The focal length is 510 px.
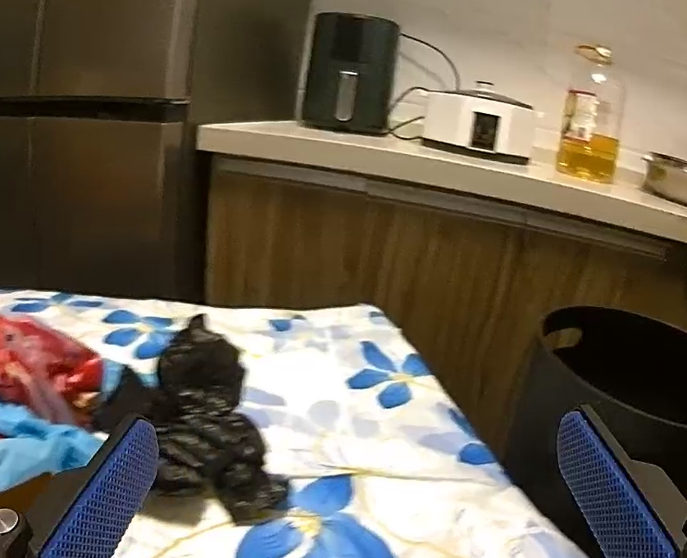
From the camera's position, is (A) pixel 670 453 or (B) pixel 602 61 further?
(B) pixel 602 61

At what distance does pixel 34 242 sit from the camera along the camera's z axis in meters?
0.965

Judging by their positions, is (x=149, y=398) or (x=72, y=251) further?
(x=72, y=251)

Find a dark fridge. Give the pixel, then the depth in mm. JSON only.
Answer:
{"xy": [102, 29], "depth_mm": 776}

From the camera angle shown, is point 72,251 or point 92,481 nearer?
point 92,481

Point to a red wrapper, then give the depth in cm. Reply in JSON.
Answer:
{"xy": [29, 361], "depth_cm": 24.6}

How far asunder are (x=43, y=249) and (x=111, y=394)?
882 mm

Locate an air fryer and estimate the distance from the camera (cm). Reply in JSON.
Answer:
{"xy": [350, 83], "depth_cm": 110.3}

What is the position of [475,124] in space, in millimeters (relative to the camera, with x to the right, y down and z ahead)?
(284, -335, 1025)

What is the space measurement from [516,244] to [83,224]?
0.843 metres

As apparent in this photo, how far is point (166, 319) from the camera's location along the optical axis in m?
0.487

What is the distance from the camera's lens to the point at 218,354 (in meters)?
0.264

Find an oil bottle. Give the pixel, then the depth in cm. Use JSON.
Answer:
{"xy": [590, 120], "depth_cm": 104.2}

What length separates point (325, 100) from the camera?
3.704 ft

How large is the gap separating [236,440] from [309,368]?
19.1cm

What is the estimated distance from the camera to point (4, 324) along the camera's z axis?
9.71 inches

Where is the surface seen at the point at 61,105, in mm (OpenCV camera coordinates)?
(-571, -350, 852)

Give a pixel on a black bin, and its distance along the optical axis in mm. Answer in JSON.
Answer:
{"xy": [652, 398], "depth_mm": 453}

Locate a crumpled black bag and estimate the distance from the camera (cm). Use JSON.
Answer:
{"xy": [209, 423], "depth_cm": 26.0}

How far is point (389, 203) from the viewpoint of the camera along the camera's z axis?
896mm

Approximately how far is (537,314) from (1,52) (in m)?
1.280

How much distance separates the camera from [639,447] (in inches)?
11.11

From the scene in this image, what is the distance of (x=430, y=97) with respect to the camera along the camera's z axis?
3.592 feet
